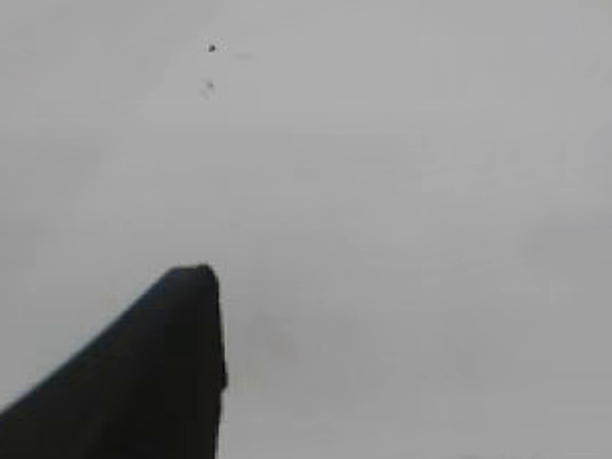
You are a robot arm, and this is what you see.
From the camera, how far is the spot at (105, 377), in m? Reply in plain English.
The spot at (105, 377) appears at a camera distance of 0.097m.
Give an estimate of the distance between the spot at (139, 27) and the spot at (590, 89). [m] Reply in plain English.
The real-world distance between the spot at (139, 27) and the spot at (590, 89) is approximately 0.188m.
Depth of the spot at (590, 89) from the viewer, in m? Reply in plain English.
From where the picture was taken, the spot at (590, 89) is about 0.400m away.
